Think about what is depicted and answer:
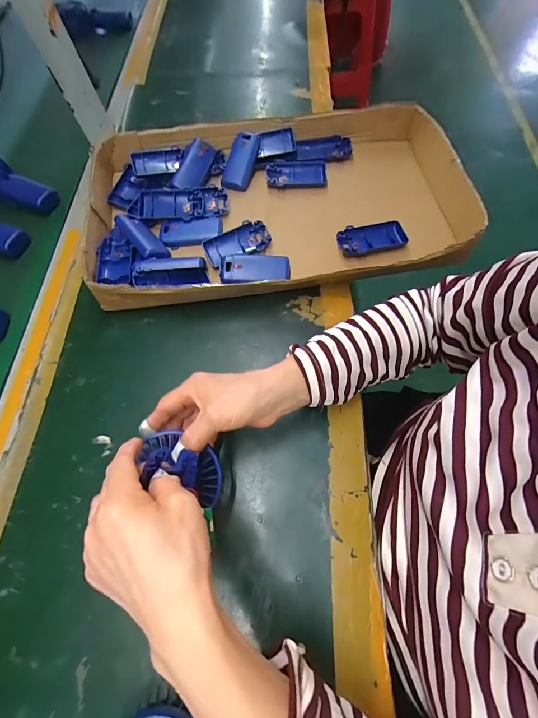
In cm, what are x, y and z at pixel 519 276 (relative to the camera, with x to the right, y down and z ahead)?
(18.7, -6.2, 24.9)

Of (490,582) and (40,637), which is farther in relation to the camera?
(40,637)

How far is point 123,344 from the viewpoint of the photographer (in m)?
0.428

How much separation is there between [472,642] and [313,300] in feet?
1.172

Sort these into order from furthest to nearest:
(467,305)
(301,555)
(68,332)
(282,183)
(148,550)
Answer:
(282,183), (68,332), (301,555), (467,305), (148,550)

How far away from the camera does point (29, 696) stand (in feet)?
0.941

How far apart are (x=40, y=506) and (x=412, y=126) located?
2.457ft

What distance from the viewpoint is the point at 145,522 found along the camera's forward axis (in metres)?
0.192

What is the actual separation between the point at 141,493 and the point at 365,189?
553mm

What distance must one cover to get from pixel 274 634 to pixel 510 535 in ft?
0.722

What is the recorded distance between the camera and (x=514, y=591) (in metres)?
0.176

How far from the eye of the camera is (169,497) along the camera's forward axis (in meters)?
0.214

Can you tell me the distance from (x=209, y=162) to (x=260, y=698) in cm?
64.0

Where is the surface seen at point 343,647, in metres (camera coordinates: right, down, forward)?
(0.065, 0.253, 0.292)

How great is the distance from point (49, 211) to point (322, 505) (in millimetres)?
608

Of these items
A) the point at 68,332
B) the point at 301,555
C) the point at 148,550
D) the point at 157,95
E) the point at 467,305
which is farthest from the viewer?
the point at 157,95

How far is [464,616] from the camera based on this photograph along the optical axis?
196mm

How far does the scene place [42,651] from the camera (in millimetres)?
301

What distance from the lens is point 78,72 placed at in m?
0.531

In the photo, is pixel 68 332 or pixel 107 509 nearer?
pixel 107 509

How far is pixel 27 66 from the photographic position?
1.660 feet

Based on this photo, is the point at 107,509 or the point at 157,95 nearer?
the point at 107,509

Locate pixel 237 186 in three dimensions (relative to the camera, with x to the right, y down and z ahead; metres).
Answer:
(-0.052, -0.283, 0.547)
